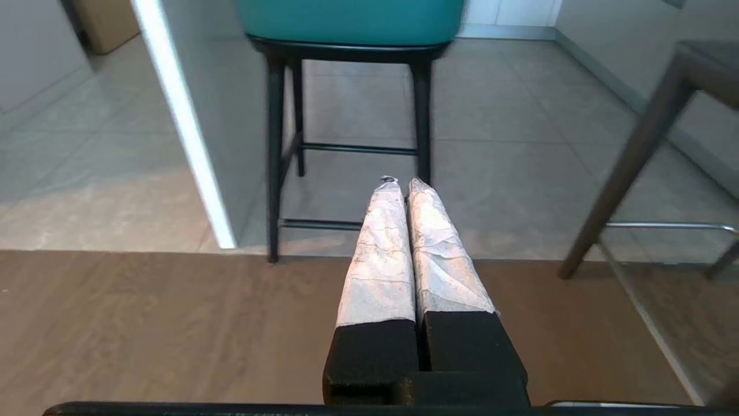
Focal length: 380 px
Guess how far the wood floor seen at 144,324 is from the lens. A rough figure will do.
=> ~0.85 metres
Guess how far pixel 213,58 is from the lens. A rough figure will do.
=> ~0.83 metres
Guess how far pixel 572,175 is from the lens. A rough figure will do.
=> ~1.32 metres
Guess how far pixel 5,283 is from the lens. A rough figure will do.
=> ~0.92 metres
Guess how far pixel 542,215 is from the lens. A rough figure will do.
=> ~1.16 metres
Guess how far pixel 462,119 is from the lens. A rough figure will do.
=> ~1.61 metres
